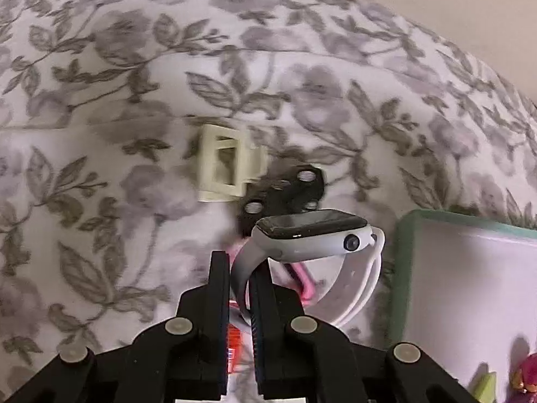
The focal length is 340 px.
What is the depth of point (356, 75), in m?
0.30
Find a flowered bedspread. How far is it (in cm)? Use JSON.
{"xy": [28, 106], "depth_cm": 26.9}
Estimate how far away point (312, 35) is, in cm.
31.8
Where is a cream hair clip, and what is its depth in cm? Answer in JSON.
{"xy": [227, 169], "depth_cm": 23.7}
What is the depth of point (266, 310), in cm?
8.4
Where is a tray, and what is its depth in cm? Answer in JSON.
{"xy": [479, 225], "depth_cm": 23.3}
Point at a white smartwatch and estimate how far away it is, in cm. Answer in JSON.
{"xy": [312, 237], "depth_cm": 10.1}
